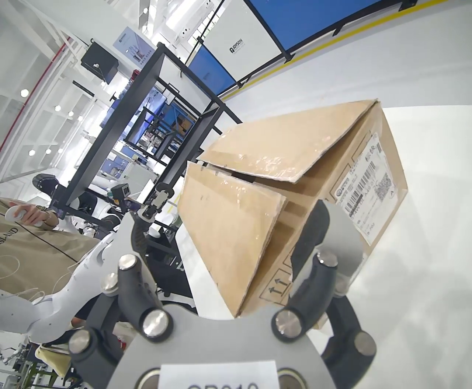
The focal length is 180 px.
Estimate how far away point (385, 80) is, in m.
1.118
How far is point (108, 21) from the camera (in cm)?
286.6
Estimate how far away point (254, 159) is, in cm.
22.8
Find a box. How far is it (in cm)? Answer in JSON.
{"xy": [245, 208], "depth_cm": 19.0}
